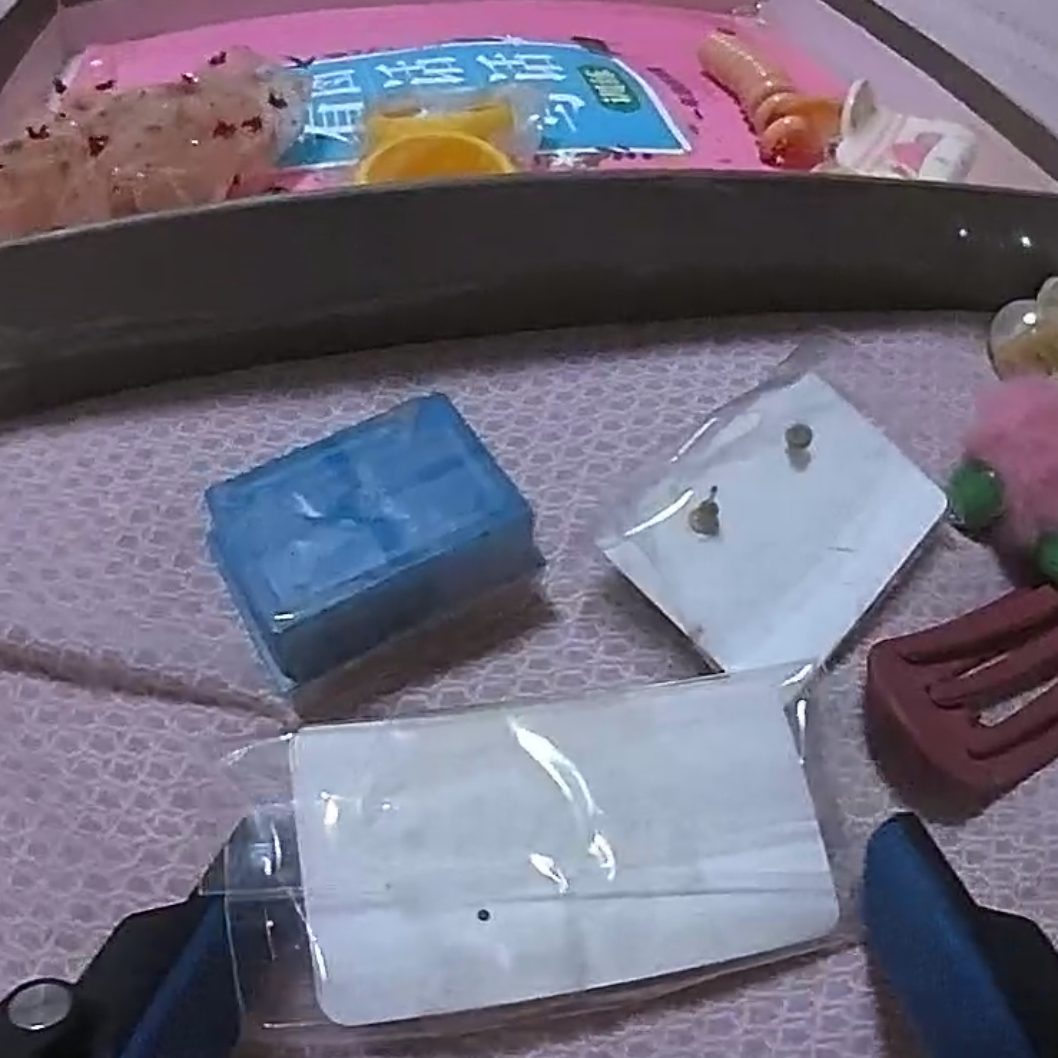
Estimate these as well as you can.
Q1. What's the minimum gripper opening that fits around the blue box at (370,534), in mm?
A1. 42 mm

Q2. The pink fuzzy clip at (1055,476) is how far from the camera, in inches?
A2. 6.0 in

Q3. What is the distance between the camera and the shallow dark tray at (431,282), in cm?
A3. 15.4 cm

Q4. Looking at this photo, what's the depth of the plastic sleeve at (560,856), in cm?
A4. 10.5 cm

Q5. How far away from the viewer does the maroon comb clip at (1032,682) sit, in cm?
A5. 14.5 cm

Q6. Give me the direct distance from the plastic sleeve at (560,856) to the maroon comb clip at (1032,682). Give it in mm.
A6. 96 mm

